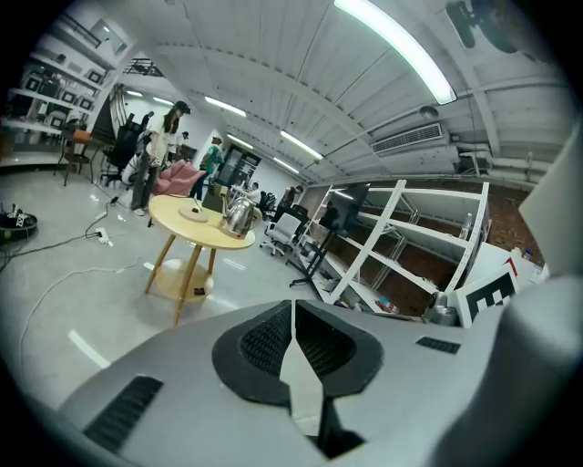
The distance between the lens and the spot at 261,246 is 2.86 m.
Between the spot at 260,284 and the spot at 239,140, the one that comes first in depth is the spot at 260,284.
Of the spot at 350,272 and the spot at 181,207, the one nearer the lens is the spot at 181,207.
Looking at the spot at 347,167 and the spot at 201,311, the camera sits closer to the spot at 201,311.
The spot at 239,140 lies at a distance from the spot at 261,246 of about 4.77 m.
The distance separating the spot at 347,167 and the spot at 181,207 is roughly 4.32 m.
